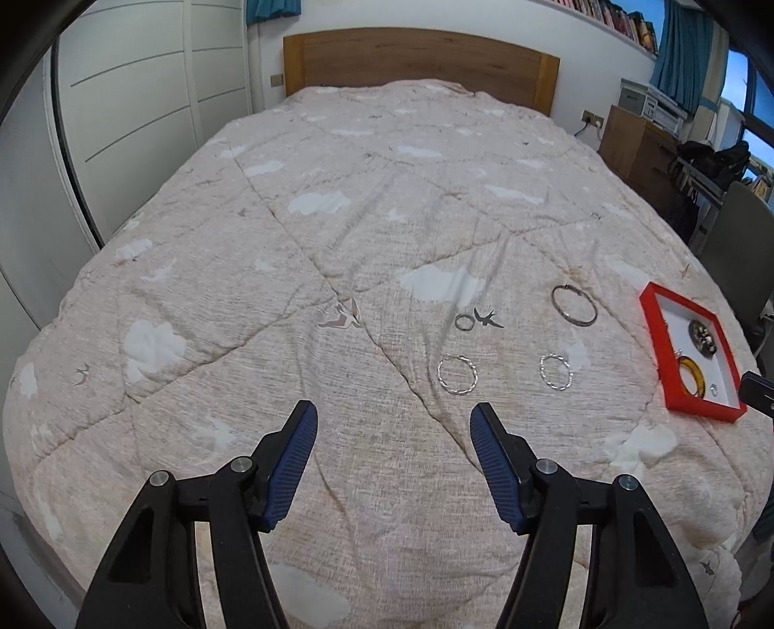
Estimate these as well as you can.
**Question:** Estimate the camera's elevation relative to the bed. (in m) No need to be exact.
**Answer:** The camera is 0.23 meters above the bed.

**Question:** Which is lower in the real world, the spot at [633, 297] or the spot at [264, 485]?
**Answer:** Of the spot at [633, 297] and the spot at [264, 485], the spot at [633, 297] is lower.

